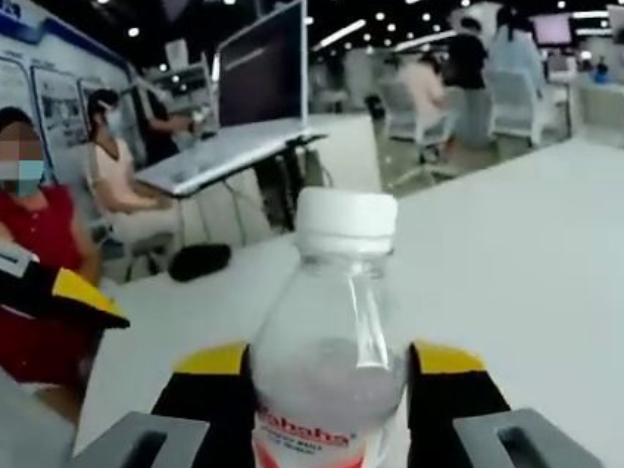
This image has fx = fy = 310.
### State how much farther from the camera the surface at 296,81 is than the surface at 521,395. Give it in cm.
Approximately 31.2 centimeters.

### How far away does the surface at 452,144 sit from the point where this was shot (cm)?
Approximately 261.7 centimeters.

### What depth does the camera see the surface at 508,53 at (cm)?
Approximately 185.0 centimeters.

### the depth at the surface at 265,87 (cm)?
Approximately 53.8 centimeters.

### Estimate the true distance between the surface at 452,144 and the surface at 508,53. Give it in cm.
Approximately 102.9 centimeters.

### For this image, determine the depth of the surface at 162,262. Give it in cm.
Approximately 153.9 centimeters.

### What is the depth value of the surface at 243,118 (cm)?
Approximately 61.7 centimeters.

